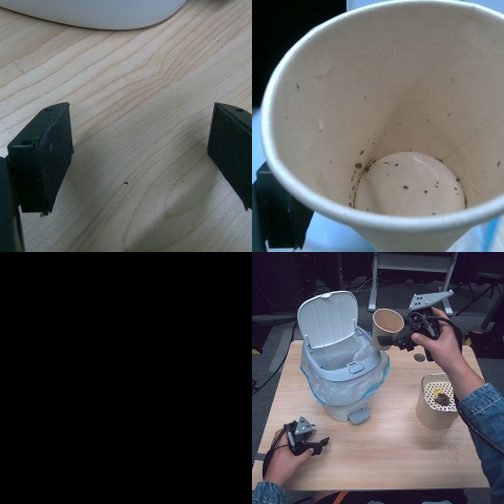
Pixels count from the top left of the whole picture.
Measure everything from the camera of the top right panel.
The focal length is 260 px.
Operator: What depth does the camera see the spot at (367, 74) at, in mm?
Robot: Roughly 79 mm.
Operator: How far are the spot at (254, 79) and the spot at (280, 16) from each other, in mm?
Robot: Roughly 375 mm.
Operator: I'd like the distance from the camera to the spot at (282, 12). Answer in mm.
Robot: Roughly 1094 mm.
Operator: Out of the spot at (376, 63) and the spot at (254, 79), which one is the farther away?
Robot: The spot at (254, 79).
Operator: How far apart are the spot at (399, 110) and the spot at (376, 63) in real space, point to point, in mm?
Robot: Roughly 22 mm.
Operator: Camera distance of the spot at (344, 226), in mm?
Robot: Roughly 154 mm.
